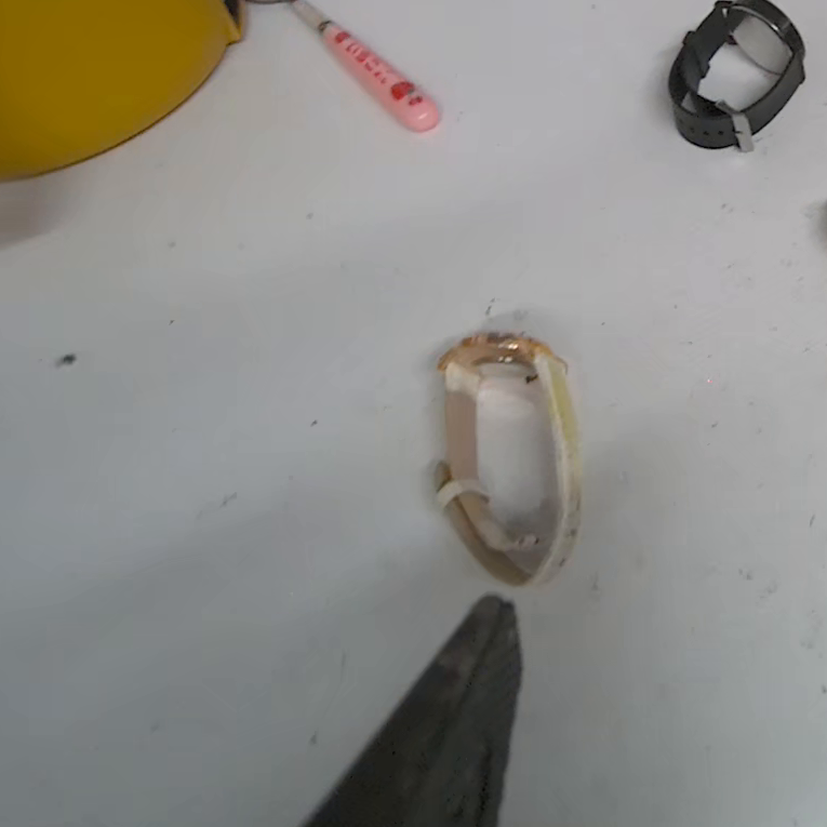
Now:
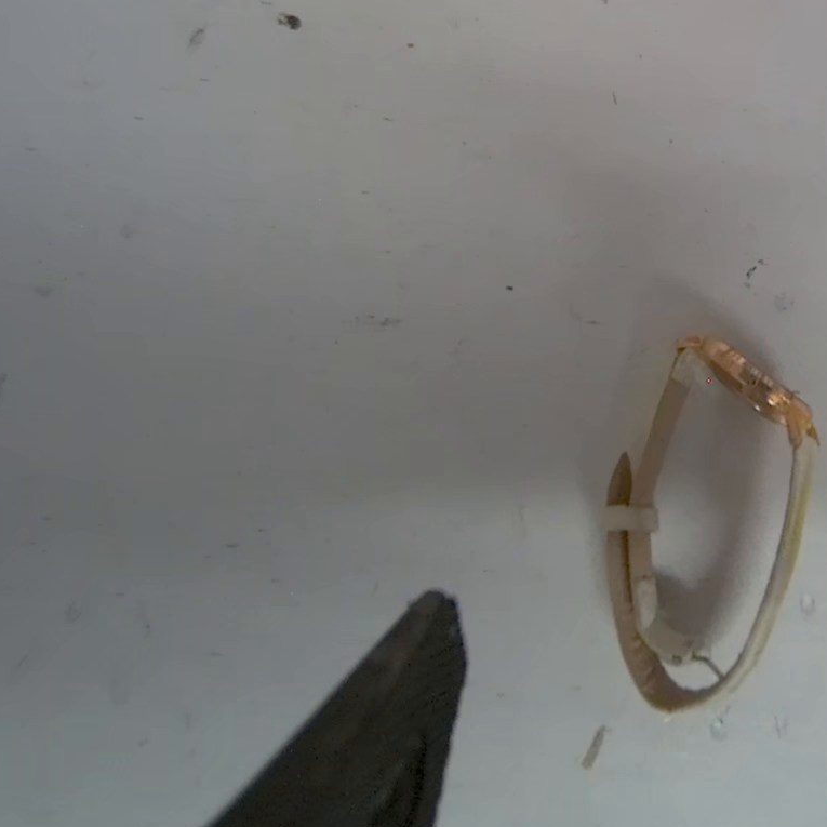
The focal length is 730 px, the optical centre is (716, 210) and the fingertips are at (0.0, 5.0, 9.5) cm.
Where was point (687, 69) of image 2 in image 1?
[387, 222]
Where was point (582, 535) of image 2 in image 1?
[435, 533]
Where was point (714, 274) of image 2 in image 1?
[462, 325]
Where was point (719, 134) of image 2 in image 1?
[428, 245]
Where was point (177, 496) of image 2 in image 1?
[96, 709]
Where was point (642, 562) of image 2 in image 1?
[480, 512]
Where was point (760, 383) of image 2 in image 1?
[502, 342]
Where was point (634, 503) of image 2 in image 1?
[455, 479]
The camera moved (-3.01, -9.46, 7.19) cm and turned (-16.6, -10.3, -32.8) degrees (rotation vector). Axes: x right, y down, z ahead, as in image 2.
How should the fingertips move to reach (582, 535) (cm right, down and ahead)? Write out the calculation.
Same point in image 1: (435, 533)
Lens distortion: small
With the camera's turn undone = (435, 533) rotated by (16.6, 10.3, 32.8) degrees = (523, 159)
Shift in y = 159 - 535 = -376 px
Pixels from centre = 159 - 210 = -51 px
Depth = (focal length · move down - pixels from centre · move ahead) / shift = (730 · (-9.46) - (-51) · 7.19) / (-376) = (-6905.8 - (-366.69)) / (-376) = -6539.11 / (-376) = 17.4 cm
Right of the camera ≈ -3.2 cm
Down from the camera ≈ 7.3 cm
From the fingertips = (right, down, depth) - fingertips = (-3.2, 7.3, 17.4) - (0.0, 5.0, 9.5) = (-3.2, 2.3, 7.9) cm
Is that point where the fingertips would close? no
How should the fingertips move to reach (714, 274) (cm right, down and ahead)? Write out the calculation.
Same point in image 1: (462, 325)
Lens distortion: small
With the camera's turn undone = (462, 325) rotated by (16.6, 10.3, 32.8) degrees = (630, 6)
Shift in y = 6 - 274 = -268 px
Pixels from centre = 6 - 210 = -204 px
Depth = (focal length · move down - pixels from centre · move ahead) / shift = (730 · (-9.46) - (-204) · 7.19) / (-268) = (-6905.8 - (-1466.76)) / (-268) = -5439.04 / (-268) = 20.3 cm
Right of the camera = (x - centre x) · depth / focal length = (714 - 716) · 20.3 / 730 = -0.1 cm
Down from the camera = (y - centre y) · depth / focal length = (274 - 210) · 20.3 / 730 = 1.8 cm
From the fingertips = (right, down, depth) - fingertips = (-0.1, 1.8, 20.3) - (0.0, 5.0, 9.5) = (-0.1, -3.2, 10.8) cm
Is that point where the fingertips would close? no
